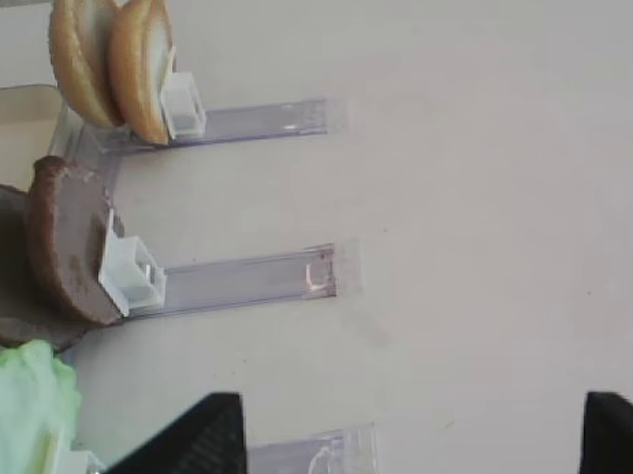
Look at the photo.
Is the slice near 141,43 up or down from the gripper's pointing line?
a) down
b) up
b) up
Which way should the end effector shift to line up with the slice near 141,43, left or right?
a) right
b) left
b) left
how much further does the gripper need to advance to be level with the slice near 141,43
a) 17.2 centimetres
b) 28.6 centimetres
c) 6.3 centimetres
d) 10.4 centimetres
b) 28.6 centimetres
